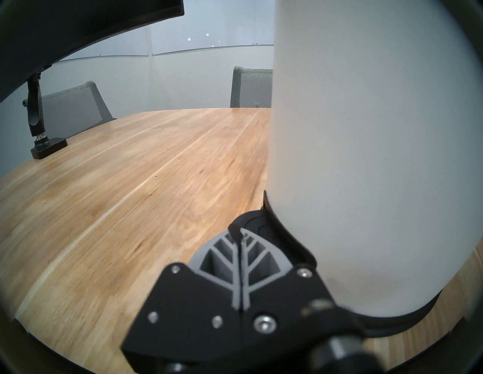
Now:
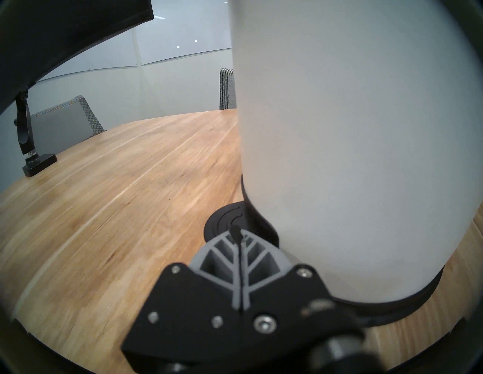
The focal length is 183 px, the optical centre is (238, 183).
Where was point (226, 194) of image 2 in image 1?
[246, 193]
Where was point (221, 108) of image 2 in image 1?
[232, 106]
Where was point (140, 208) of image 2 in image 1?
[163, 201]
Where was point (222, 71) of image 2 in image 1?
[235, 69]
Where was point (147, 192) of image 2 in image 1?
[169, 185]
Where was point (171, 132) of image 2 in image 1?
[185, 126]
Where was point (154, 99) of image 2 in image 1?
[163, 90]
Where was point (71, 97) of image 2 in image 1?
[82, 82]
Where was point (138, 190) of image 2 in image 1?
[159, 182]
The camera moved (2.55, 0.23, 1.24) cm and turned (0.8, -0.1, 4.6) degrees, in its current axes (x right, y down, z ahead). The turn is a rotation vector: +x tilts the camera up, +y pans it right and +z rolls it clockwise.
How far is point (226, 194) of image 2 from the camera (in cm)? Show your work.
Match in image 1: (246, 193)
Lens distortion: small
Corrected for the turn = (246, 193) rotated by (-0.8, 0.1, -4.6) degrees = (247, 195)
Disparity in x = 247 - 226 = 21 px
Pixels from centre = 247 - 238 = 9 px
Depth = (focal length · move right - pixels from centre · move ahead) / disparity = (183 · 2.55 - 9 · 1.24) / 21 = (466.65 - 11.16) / 21 = 455.49 / 21 = 21.7 cm
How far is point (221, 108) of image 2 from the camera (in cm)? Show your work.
Match in image 1: (232, 106)
Lens distortion: small
Corrected for the turn = (232, 106) rotated by (-0.8, 0.1, -4.6) degrees = (226, 110)
Disparity in x = 226 - 221 = 5 px, too small to triangulate
Depth ≈ 92.0 cm
